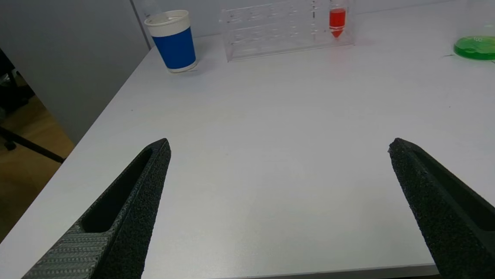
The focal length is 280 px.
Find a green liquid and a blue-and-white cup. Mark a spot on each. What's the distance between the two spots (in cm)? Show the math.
Green liquid: at (474, 47), depth: about 40.9 cm
Blue-and-white cup: at (168, 24), depth: about 46.7 cm
Gap across the image: about 47.5 cm
Depth gap = 46.7 - 40.9 = 5.8 cm
Straight-line distance = sqrt(gap across the image^2 + depth gap^2) = sqrt(47.5^2 + 5.8^2) = 47.9 cm
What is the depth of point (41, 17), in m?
0.693
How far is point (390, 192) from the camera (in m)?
0.255
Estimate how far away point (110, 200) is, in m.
0.085
